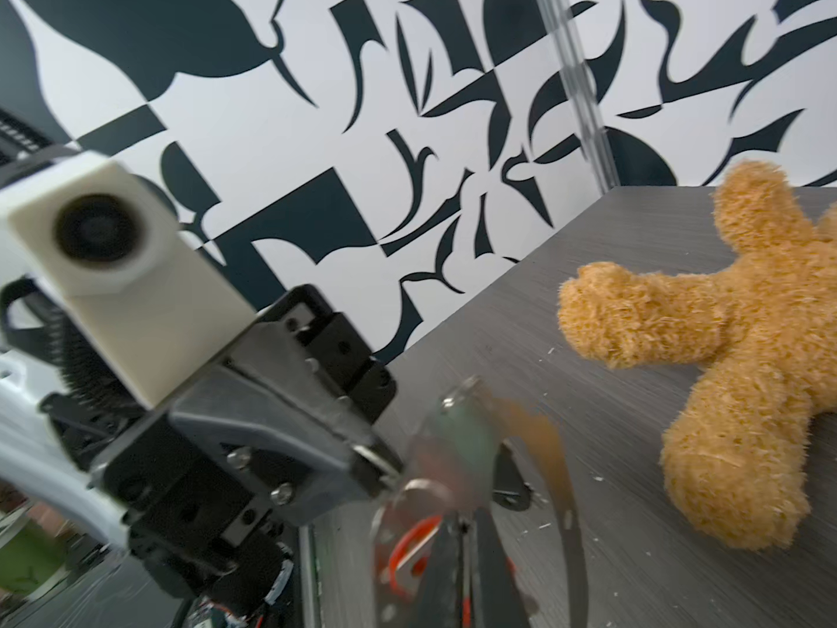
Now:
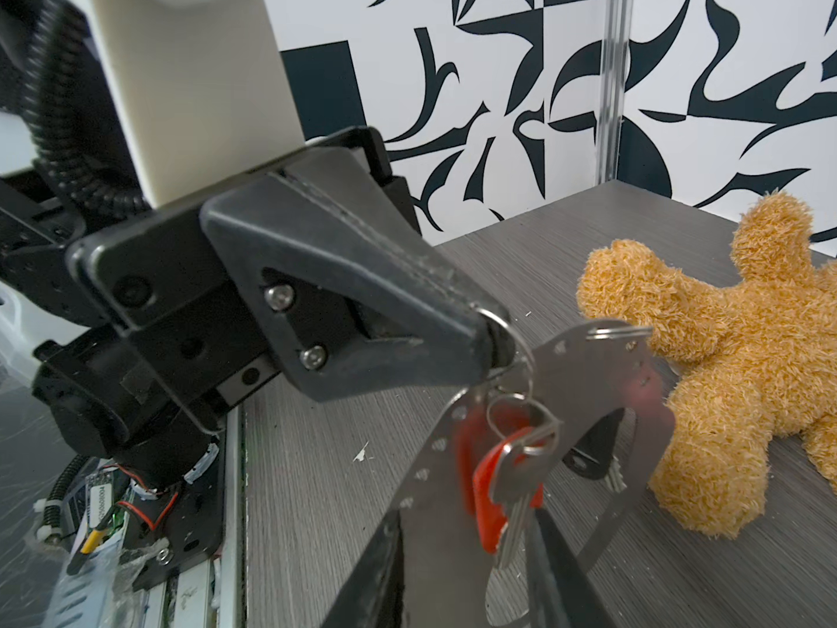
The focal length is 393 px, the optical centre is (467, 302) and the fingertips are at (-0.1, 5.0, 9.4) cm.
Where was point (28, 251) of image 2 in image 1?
[91, 447]
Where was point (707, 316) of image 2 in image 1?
[698, 310]
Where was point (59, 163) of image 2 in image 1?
[85, 395]
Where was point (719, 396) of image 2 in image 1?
[729, 392]
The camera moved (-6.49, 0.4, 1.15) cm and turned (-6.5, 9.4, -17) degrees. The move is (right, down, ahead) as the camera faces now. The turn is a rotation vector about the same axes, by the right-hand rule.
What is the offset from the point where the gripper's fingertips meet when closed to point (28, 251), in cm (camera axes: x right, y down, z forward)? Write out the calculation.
Match in image 1: (91, 447)
Lens distortion: small
Without the rotation = (91, 447) rotated by (6.5, -9.4, 17) degrees = (-72, 277)
Disparity in x = -72 - 28 = -100 px
Pixels from centre = -72 - 467 = -539 px
Depth = (focal length · move right - pixels from centre · move ahead) / disparity = (393 · (-6.49) - (-539) · 1.15) / (-100) = (-2550.57 - (-619.85)) / (-100) = -1930.72 / (-100) = 19.3 cm
Right of the camera = (x - centre x) · depth / focal length = (28 - 467) · 19.3 / 393 = -21.6 cm
Down from the camera = (y - centre y) · depth / focal length = (251 - 302) · 19.3 / 393 = -2.5 cm
Offset = (right, down, depth) - fingertips = (-21.6, -2.5, 19.3) - (-0.1, 5.0, 9.4) = (-21.5, -7.5, 9.9) cm
Between the fingers? no
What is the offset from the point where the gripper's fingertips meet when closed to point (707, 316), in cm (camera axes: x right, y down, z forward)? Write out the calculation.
Match in image 1: (698, 310)
Lens distortion: small
Without the rotation = (698, 310) rotated by (6.5, -9.4, 17) degrees = (613, 320)
Disparity in x = 613 - 707 = -94 px
Pixels from centre = 613 - 467 = 146 px
Depth = (focal length · move right - pixels from centre · move ahead) / disparity = (393 · (-6.49) - 146 · 1.15) / (-94) = (-2550.57 - 167.9) / (-94) = -2718.47 / (-94) = 28.9 cm
Right of the camera = (x - centre x) · depth / focal length = (707 - 467) · 28.9 / 393 = 17.6 cm
Down from the camera = (y - centre y) · depth / focal length = (316 - 302) · 28.9 / 393 = 1.0 cm
Offset = (right, down, depth) - fingertips = (17.6, 1.0, 28.9) - (-0.1, 5.0, 9.4) = (17.7, -4.0, 19.5) cm
Between the fingers? no
